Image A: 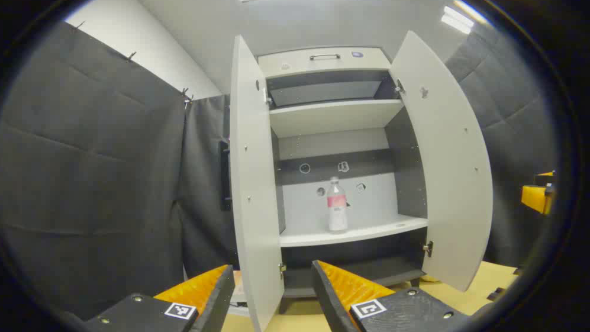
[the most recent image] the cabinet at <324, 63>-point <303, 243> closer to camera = point <303, 243>
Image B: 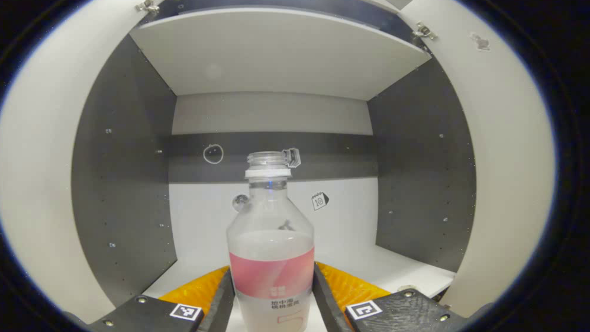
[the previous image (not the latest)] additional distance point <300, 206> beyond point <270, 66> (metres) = 0.156
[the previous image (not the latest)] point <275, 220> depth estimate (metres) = 0.535
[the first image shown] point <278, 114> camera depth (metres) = 0.654
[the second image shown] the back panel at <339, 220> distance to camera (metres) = 0.437
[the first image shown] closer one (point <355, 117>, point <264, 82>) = point <264, 82>
